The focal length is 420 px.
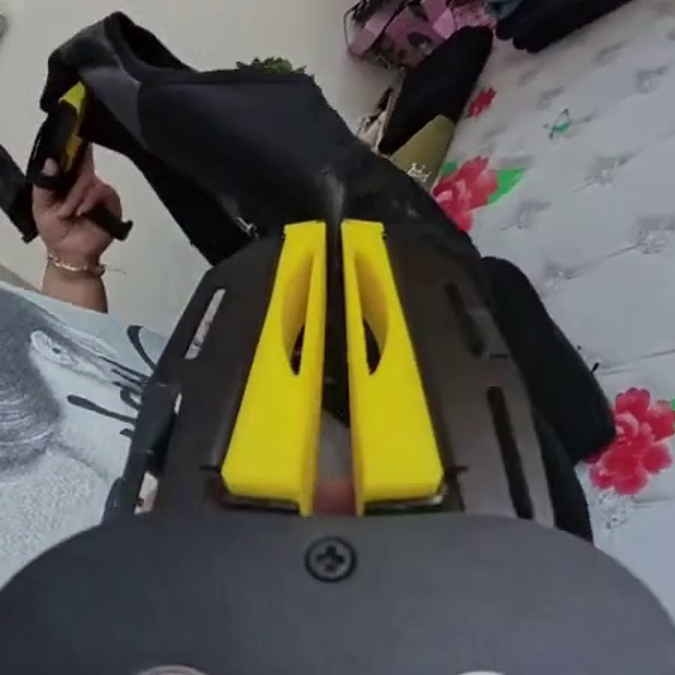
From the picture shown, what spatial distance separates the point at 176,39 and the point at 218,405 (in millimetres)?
1507

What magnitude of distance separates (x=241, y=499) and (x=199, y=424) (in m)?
0.015

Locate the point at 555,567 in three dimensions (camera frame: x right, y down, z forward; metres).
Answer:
(0.030, 0.033, 0.051)

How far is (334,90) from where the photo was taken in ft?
4.235

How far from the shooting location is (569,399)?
305 mm

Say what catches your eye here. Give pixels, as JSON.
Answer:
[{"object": "garment", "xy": [253, 145]}]

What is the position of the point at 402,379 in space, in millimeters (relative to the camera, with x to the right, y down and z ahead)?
(12, 8, 78)

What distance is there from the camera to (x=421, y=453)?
6.9 centimetres

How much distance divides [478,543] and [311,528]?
0.074ft

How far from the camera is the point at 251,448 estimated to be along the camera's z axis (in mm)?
70

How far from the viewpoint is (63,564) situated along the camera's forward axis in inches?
1.96

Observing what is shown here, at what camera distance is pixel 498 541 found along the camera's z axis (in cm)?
5.4

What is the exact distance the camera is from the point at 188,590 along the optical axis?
5.0cm

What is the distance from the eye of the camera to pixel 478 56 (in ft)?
2.438
